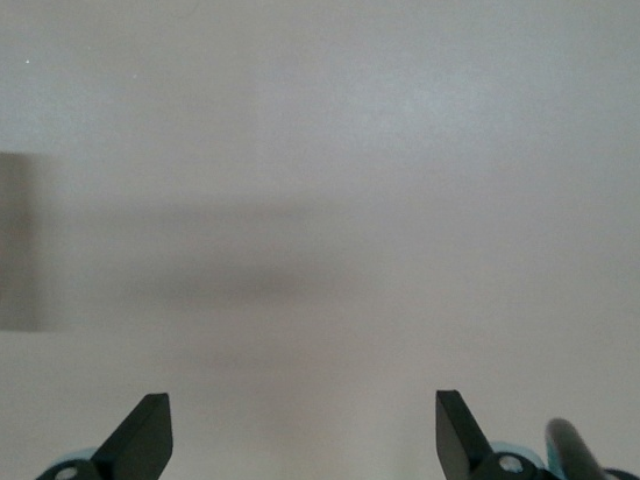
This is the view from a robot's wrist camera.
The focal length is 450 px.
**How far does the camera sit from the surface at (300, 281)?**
Maybe 62.4 centimetres.

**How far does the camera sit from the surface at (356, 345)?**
Maybe 63.9 centimetres.

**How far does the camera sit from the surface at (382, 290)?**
Maybe 62.0 centimetres.

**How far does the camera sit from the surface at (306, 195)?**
Maybe 59.8 centimetres.

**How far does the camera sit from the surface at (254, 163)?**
Maybe 59.3 centimetres.

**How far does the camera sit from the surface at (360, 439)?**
Maybe 67.1 centimetres.

